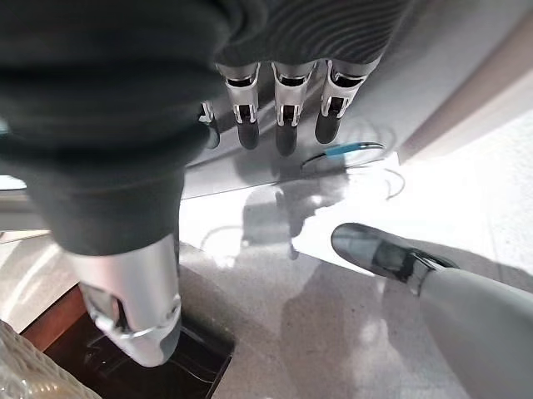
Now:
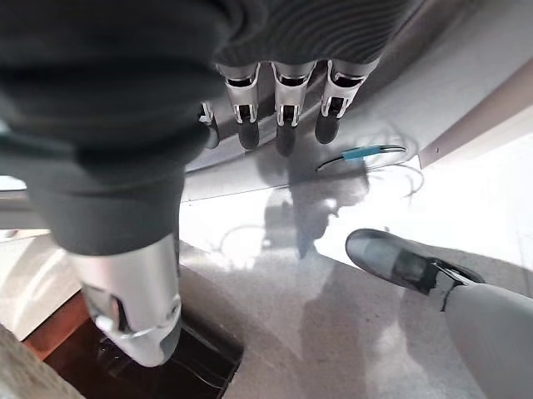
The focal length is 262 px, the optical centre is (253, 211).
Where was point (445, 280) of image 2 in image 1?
[420, 268]
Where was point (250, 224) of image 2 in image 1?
[239, 221]
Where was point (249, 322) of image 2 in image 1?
[240, 316]
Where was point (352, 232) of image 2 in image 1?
[338, 226]
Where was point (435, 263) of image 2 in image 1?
[413, 253]
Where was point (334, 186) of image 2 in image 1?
[318, 183]
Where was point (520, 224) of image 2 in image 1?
[492, 215]
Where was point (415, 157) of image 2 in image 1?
[394, 154]
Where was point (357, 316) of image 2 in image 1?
[343, 307]
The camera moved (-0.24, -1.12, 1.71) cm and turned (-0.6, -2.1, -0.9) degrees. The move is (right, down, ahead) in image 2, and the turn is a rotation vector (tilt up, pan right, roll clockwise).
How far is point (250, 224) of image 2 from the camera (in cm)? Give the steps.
Match in image 1: (239, 221)
Lens distortion: small
Corrected for the turn = (239, 221) rotated by (0.6, 2.1, 0.9) degrees = (248, 218)
Disparity in y = 218 - 224 = -6 px, too small to triangulate
Depth: about 57.2 cm
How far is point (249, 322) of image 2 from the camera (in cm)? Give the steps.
Match in image 1: (240, 316)
Lens distortion: small
Corrected for the turn = (240, 316) rotated by (0.6, 2.1, 0.9) degrees = (248, 313)
Disparity in y = 313 - 322 = -9 px, too small to triangulate
Depth: about 54.9 cm
